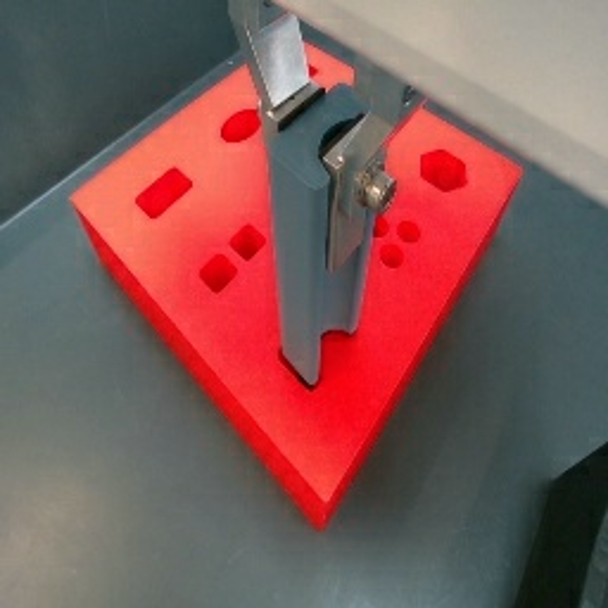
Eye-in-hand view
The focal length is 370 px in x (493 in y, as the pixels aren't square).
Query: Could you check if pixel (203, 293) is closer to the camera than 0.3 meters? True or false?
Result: true
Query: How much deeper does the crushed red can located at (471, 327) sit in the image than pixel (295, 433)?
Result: not found
